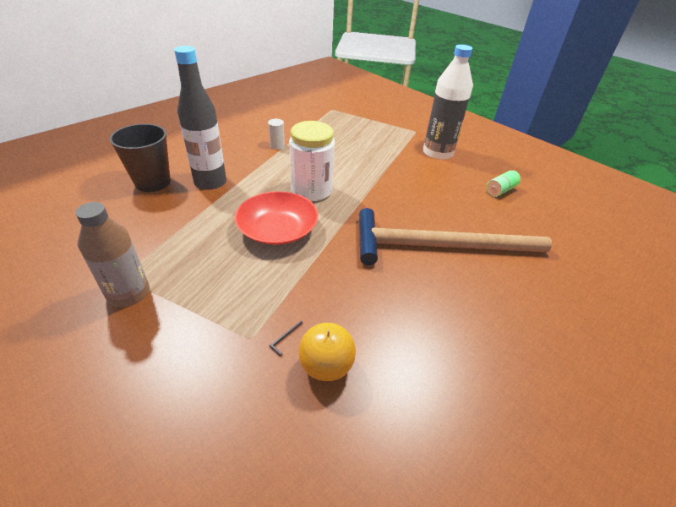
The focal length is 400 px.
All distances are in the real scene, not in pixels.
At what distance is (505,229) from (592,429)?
0.345 metres

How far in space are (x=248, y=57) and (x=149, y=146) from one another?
58.3 cm

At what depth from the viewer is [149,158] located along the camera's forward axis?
67.4 cm

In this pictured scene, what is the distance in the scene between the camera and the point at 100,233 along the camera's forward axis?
1.520 ft

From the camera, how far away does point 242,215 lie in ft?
2.149

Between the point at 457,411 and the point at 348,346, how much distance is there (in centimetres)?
14.3

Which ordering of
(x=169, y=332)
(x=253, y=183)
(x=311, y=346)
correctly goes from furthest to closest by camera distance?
(x=253, y=183)
(x=169, y=332)
(x=311, y=346)

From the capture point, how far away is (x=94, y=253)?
0.466 meters

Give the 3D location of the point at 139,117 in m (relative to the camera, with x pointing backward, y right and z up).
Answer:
(-0.932, -0.461, 0.316)

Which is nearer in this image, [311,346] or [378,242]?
[311,346]

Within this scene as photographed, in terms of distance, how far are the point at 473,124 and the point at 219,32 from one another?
679 mm

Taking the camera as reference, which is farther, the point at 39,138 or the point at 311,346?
the point at 39,138

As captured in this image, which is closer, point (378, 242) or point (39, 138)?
point (378, 242)

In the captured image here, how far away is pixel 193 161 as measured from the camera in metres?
0.700

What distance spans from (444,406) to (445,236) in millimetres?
274

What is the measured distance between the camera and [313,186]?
698mm

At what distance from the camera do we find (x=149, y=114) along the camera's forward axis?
0.944 meters

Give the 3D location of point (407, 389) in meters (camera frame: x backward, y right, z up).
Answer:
(-0.469, 0.081, -0.158)

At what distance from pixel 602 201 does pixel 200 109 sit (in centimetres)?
75.1

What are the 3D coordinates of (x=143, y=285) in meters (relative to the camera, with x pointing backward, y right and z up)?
(-0.538, -0.260, -0.042)

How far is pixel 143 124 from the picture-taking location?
2.330 ft

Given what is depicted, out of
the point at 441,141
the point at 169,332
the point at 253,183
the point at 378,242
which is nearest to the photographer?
the point at 169,332

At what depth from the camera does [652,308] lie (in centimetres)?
58.0
